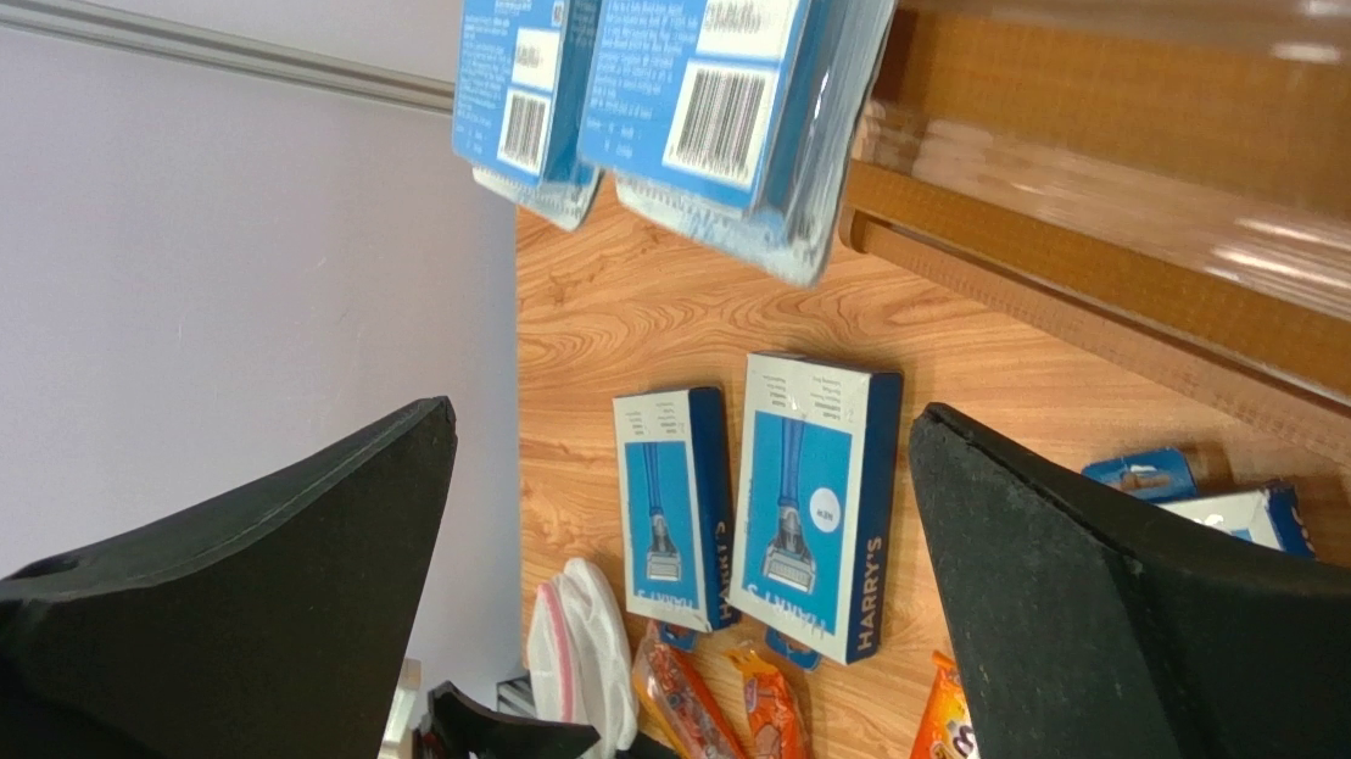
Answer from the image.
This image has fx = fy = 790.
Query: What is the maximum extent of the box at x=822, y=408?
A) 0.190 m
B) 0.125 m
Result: A
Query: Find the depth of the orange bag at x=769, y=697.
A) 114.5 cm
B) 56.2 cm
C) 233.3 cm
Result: B
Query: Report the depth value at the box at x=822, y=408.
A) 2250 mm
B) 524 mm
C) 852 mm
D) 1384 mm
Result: B
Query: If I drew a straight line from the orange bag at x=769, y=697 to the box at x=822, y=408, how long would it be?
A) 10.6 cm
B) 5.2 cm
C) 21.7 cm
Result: C
